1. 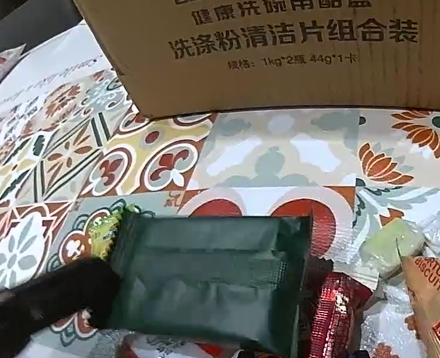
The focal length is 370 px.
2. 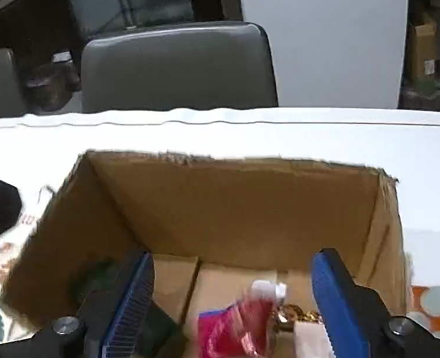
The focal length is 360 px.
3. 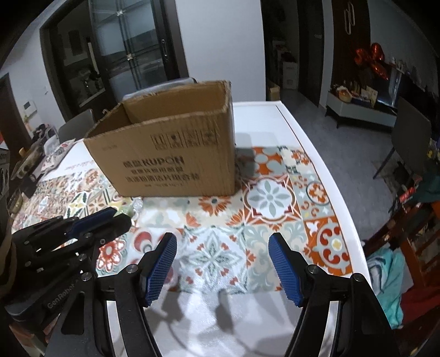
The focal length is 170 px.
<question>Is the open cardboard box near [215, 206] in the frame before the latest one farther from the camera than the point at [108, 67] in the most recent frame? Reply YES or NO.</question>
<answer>NO</answer>
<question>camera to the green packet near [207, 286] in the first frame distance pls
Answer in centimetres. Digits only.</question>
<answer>12.3</answer>
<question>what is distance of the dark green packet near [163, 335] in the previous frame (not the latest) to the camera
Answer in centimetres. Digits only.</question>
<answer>28.7</answer>
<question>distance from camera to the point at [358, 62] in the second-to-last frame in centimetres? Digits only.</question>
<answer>122.1</answer>
